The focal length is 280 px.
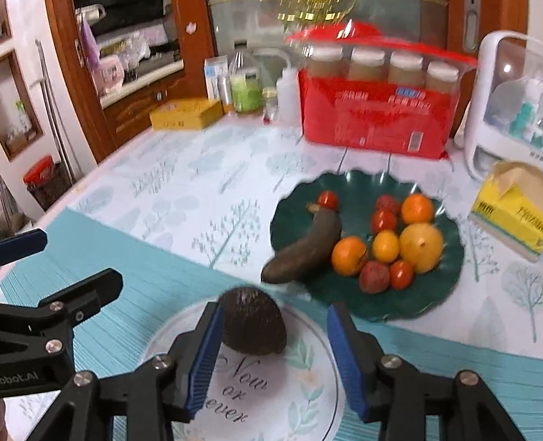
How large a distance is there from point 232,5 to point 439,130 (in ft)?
1.948

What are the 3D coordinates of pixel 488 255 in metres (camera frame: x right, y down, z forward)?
(0.296, 0.042, 0.286)

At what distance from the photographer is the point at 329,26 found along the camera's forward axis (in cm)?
37.9

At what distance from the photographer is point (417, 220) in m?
0.304

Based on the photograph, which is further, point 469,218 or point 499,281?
point 469,218

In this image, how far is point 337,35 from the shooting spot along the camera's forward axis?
371 millimetres

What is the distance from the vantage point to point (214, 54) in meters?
0.672

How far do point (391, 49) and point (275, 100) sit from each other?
307 millimetres

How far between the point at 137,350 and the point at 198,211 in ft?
0.722

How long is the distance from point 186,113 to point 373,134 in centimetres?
43.6

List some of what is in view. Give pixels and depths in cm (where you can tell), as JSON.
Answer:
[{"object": "yellow tissue pack", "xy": [517, 211]}, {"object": "dark banana", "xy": [306, 250], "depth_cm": 26.4}, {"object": "yellow box", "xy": [187, 114], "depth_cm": 61.6}, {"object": "dark avocado", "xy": [254, 320], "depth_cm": 21.2}, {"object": "dark green plate", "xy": [364, 310], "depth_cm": 24.2}, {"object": "white organiser case", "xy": [539, 108]}]

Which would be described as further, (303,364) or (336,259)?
(336,259)

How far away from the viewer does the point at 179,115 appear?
24.71 inches

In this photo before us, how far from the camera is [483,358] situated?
0.635ft

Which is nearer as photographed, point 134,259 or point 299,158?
point 134,259

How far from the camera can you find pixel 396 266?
26.4 centimetres

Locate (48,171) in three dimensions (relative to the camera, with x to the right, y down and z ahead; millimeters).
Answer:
(-1136, -271, 1047)

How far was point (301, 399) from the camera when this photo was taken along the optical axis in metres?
0.202
